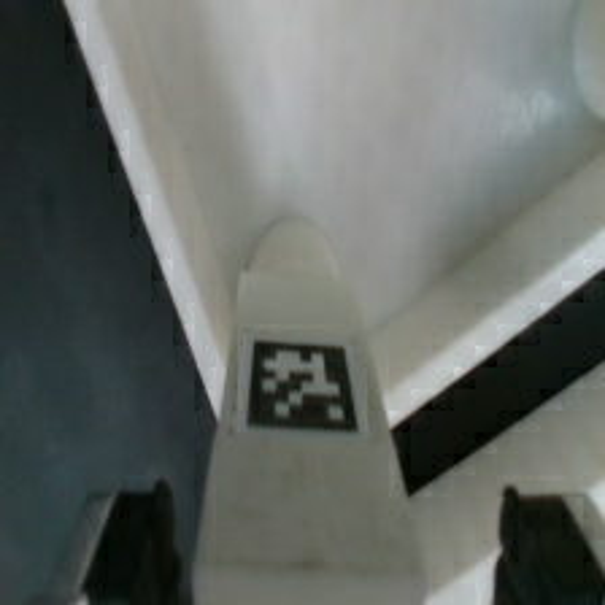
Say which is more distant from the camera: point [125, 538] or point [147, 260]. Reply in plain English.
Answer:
It's point [147, 260].
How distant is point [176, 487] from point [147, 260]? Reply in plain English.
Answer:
~5.1 cm
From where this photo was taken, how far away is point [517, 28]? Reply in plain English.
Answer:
About 13.1 cm from the camera.
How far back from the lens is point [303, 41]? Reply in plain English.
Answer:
Somewhere near 13.0 cm.
